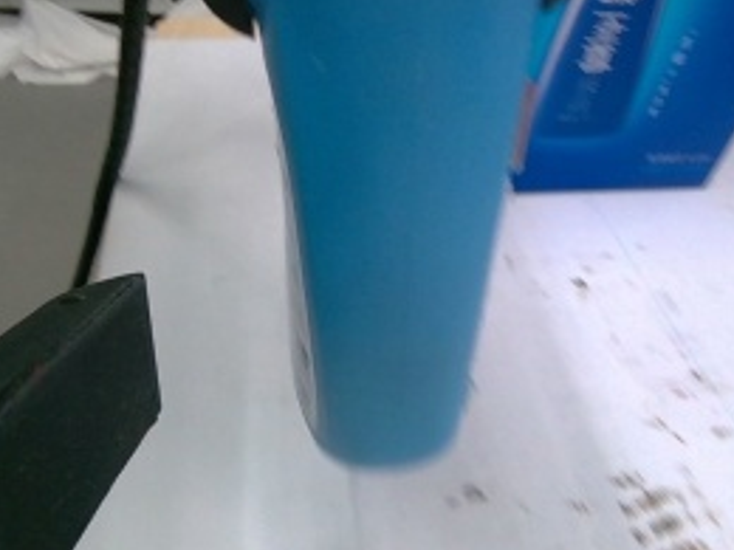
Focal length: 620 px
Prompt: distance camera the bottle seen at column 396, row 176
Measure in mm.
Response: Depth: 97 millimetres.

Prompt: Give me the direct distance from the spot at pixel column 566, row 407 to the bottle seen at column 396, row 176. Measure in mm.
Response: I get 221 millimetres.

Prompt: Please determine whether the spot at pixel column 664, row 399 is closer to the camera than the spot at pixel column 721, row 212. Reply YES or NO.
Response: YES

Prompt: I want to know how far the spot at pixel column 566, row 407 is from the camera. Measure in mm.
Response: About 284 millimetres from the camera.

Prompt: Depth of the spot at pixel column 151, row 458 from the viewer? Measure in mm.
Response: About 254 millimetres from the camera.

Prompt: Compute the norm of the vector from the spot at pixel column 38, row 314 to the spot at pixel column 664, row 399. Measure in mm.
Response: ~287 millimetres

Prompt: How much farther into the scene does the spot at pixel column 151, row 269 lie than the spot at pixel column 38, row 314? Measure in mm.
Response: My estimate is 246 millimetres.

